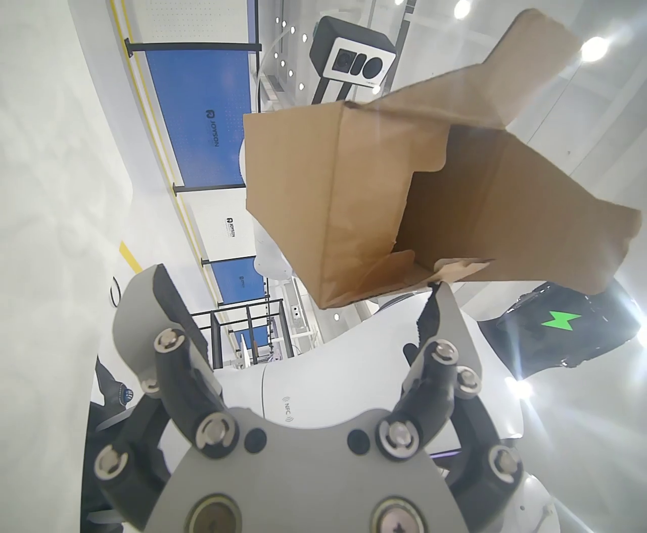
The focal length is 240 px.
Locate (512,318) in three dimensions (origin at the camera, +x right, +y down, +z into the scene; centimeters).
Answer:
(40.7, 9.6, 46.6)

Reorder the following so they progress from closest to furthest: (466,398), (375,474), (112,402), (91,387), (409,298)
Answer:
(375,474)
(466,398)
(91,387)
(409,298)
(112,402)

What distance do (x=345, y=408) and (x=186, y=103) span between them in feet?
9.84

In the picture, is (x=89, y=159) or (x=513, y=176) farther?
(x=89, y=159)

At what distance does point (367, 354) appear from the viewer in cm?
42.1

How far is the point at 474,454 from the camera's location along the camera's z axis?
0.06 meters

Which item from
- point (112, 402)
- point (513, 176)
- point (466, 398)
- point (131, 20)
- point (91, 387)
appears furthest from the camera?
point (131, 20)

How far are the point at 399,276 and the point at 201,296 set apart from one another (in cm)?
401.0

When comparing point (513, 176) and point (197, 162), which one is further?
point (197, 162)

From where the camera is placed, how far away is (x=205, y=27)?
1913 millimetres

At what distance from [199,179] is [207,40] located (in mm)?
1414

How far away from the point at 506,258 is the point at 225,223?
378.1cm

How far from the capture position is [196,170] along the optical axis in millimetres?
2886

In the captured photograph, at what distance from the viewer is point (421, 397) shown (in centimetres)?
6.6

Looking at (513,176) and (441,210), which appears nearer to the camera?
(513,176)

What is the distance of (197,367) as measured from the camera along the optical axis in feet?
0.24

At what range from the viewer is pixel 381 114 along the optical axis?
74mm

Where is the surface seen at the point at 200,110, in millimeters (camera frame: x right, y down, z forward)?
(-1106, -1642, 2395)

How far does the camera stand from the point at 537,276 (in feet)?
0.34

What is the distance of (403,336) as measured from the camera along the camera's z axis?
411 mm

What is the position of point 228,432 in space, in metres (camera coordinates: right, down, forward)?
(-0.019, 0.039, 0.057)

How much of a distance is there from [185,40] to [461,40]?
3804mm

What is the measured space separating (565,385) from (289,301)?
177.16 inches
